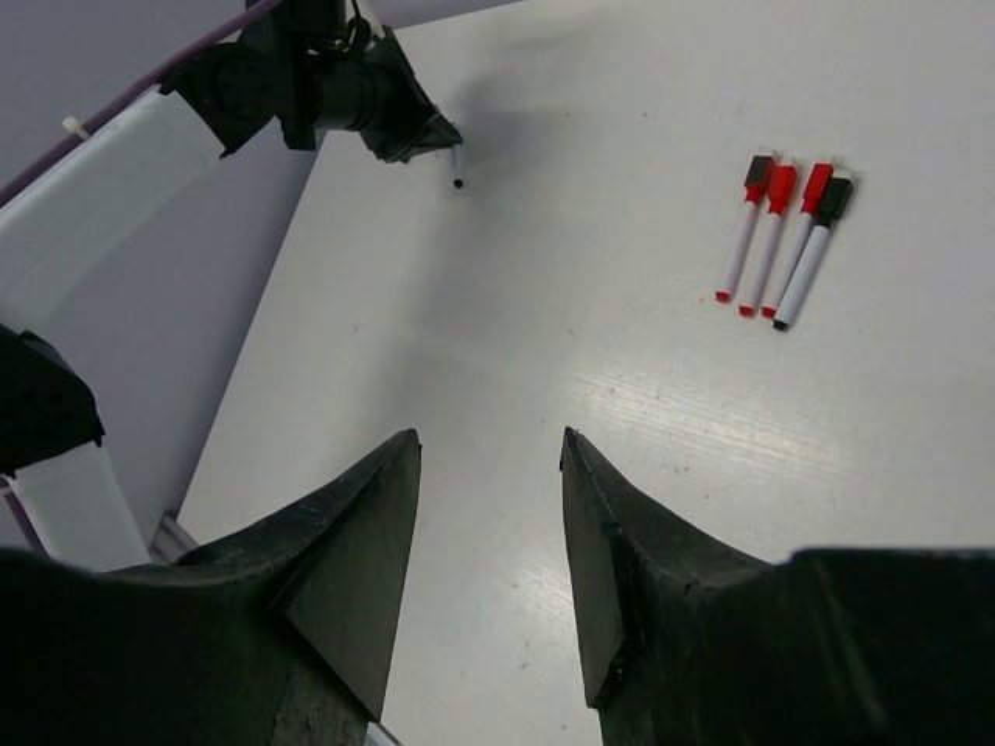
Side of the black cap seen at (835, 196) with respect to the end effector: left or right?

Should be right.

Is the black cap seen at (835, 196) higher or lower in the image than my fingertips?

The black cap seen at (835, 196) is higher in the image.

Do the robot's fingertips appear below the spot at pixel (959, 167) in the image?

Yes.

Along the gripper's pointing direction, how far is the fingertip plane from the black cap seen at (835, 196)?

That'd be 25.4 cm.

